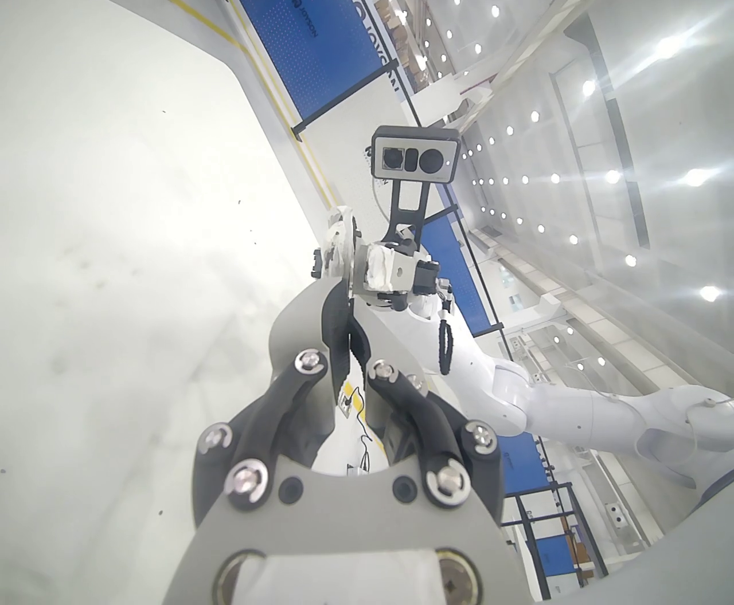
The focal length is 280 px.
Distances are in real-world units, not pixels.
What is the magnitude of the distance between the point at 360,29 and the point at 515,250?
588.9 centimetres

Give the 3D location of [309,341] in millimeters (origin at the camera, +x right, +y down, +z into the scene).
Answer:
(-17, 14, 97)

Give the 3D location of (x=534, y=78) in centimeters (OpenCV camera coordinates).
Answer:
(301.9, -378.8, 434.2)

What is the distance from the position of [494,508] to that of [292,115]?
130.20 inches

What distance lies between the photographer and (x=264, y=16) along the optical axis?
2.335 meters

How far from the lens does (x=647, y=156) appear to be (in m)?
3.256

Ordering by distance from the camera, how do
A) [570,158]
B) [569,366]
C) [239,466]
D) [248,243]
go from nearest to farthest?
[239,466], [248,243], [570,158], [569,366]

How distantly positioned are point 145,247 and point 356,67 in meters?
3.025

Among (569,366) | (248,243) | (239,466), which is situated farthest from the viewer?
(569,366)

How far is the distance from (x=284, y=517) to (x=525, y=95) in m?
6.730

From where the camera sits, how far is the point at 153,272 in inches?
9.32

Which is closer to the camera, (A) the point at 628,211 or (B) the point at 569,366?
(A) the point at 628,211

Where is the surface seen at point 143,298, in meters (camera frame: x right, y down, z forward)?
(-0.176, -0.003, 0.220)

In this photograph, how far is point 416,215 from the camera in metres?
0.260

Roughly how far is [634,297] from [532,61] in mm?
4299

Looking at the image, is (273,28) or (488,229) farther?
(488,229)

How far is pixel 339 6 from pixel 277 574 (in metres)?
3.429

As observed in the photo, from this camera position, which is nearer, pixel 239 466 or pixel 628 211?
pixel 239 466

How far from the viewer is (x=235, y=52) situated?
2204mm

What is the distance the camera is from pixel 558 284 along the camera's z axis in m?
5.834

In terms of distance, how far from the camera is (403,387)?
8.3cm

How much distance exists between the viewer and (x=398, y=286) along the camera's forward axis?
0.510ft

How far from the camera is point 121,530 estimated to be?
6.16 inches
